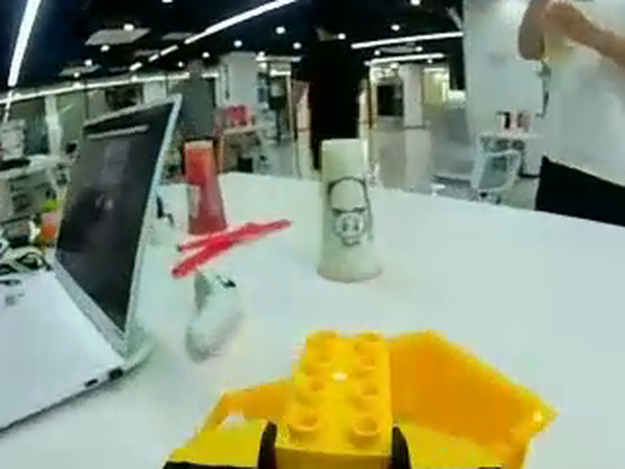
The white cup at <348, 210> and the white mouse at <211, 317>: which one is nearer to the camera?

white mouse

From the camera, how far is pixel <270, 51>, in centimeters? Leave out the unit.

493

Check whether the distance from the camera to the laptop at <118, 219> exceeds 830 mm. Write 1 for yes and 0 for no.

0

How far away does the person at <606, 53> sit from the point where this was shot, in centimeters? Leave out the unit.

74

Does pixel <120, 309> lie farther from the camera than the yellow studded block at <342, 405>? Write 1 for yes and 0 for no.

1

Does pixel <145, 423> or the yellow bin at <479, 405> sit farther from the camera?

pixel <145, 423>

